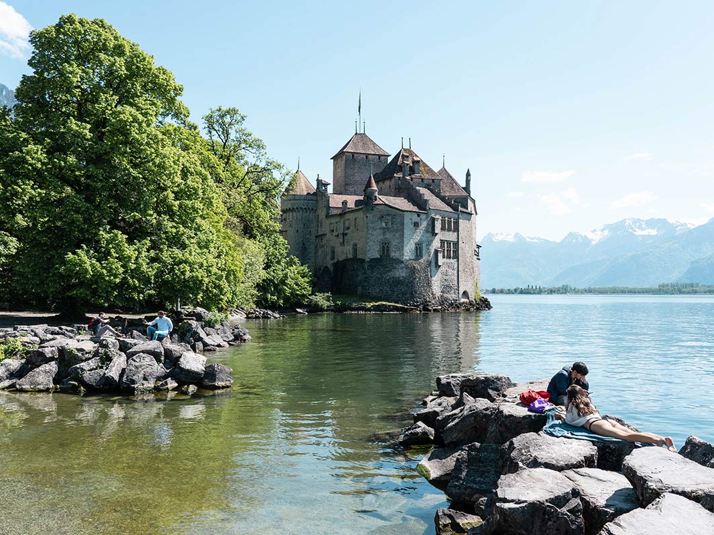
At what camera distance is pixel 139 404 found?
57.8ft

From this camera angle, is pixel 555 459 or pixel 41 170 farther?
pixel 41 170

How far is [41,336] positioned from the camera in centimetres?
2277

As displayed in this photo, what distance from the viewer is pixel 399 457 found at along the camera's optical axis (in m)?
12.9

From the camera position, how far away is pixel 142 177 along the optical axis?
2994cm

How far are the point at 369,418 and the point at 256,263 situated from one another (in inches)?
1726

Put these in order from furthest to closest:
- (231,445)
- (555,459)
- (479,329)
(479,329) > (231,445) > (555,459)

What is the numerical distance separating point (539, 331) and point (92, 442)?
163 feet

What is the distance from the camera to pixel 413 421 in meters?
16.1

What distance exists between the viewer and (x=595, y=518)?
7.96 meters

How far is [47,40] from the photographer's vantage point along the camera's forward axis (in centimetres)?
2898

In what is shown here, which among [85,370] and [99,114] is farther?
[99,114]

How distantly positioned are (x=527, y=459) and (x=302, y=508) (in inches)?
156

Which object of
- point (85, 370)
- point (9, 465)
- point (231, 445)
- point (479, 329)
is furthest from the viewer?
point (479, 329)

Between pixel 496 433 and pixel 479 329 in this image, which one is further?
pixel 479 329

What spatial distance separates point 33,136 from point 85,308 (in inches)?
461

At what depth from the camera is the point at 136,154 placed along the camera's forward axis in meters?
30.1

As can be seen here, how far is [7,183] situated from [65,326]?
7647 millimetres

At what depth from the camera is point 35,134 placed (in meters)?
29.3

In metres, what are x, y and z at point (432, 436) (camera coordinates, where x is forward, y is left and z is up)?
(13.97, -1.88, -4.21)

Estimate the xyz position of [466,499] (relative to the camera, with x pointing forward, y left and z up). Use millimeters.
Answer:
(10169, -1988, -4217)

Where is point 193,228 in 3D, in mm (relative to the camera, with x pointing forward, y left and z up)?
(32714, 9590, 2294)

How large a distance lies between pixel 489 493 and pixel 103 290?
23205mm
